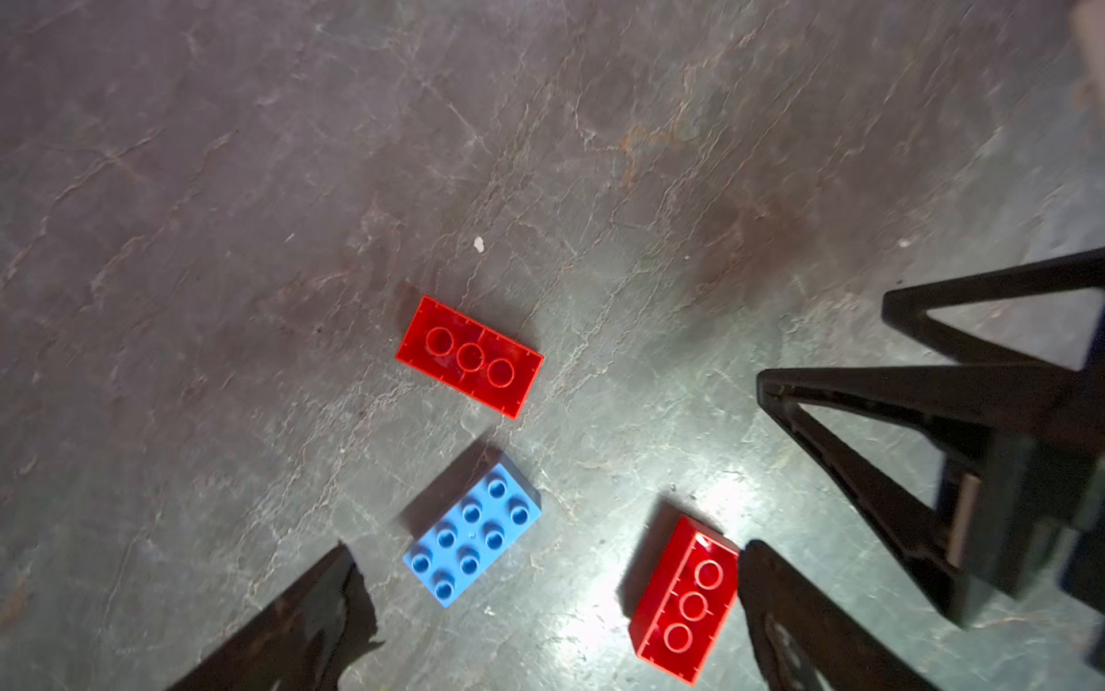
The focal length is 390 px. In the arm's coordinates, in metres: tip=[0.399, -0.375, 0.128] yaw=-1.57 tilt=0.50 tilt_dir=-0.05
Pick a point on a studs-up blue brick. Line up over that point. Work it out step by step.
Studs-up blue brick: at (496, 509)
Spot straight below the gripper: (543, 449)
Gap right in the image ~ -0.023 m
Gap up in the image ~ -0.023 m
Image right, in the arm's axes = (cos(yaw), sin(yaw)) = (cos(-1.57), sin(-1.57)) = (0.001, -1.000)
Image up, in the arm's axes = (-sin(yaw), cos(yaw)) = (1.000, 0.001)
Move = gap right * image right + gap up * image up = -0.023 * (0.001, -1.000) + (-0.023) * (1.000, 0.001) = (-0.023, 0.023) m
New position = tip + move = (0.399, -0.375) + (-0.023, 0.023) = (0.376, -0.352) m
Length of the move = sqrt((-0.023)**2 + 0.023**2) = 0.033 m
Already lined up (within 0.02 m)? 0.033 >= 0.02, so no
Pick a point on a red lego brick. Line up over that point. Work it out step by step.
Red lego brick: at (481, 363)
Spot straight below the gripper: (543, 449)
Gap right in the image ~ -0.030 m
Gap up in the image ~ 0.043 m
Image right, in the arm's axes = (cos(yaw), sin(yaw)) = (cos(-1.57), sin(-1.57)) = (0.001, -1.000)
Image up, in the arm's axes = (-sin(yaw), cos(yaw)) = (1.000, 0.001)
Move = gap right * image right + gap up * image up = -0.030 * (0.001, -1.000) + 0.043 * (1.000, 0.001) = (0.043, 0.030) m
New position = tip + move = (0.399, -0.375) + (0.043, 0.030) = (0.442, -0.345) m
Length of the move = sqrt(0.043**2 + 0.030**2) = 0.052 m
Already lined up (within 0.02 m)? 0.052 >= 0.02, so no
